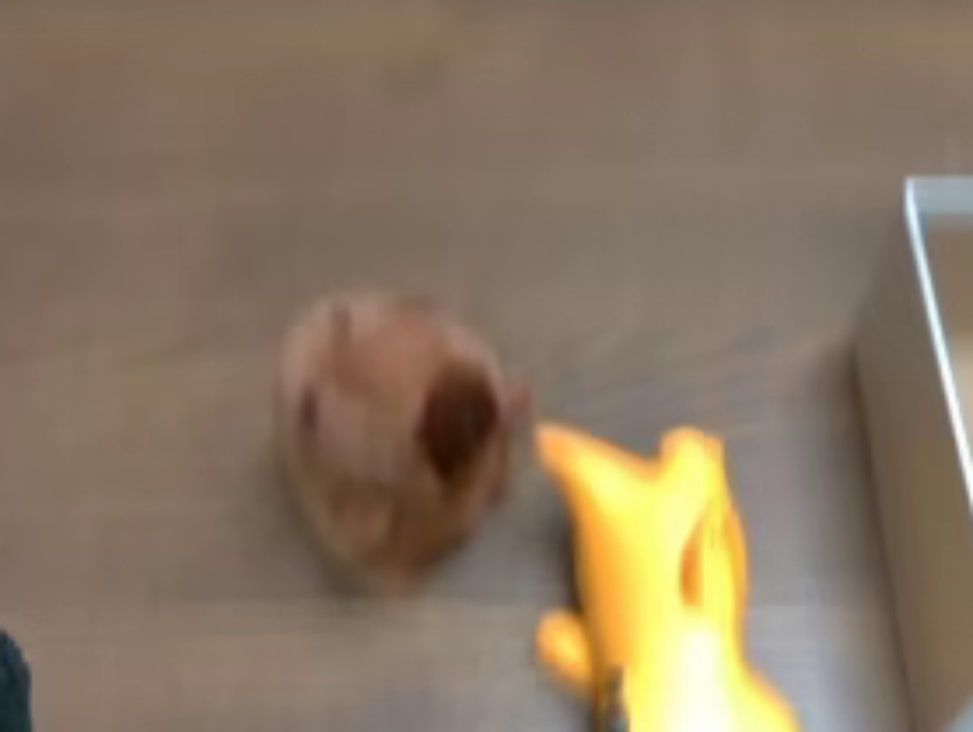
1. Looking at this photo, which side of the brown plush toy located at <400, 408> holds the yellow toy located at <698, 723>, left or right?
right
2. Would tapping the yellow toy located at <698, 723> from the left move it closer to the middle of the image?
no
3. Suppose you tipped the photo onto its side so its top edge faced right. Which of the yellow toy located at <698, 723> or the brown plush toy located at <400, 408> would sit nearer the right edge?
the brown plush toy
